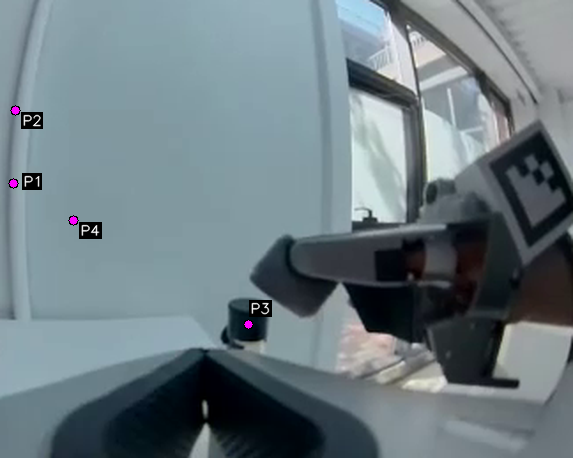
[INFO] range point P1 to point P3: 622 millimetres.
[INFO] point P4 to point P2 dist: 316 millimetres.
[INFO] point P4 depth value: 482 millimetres.
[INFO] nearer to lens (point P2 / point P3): Point P3.
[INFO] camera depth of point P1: 379 millimetres.
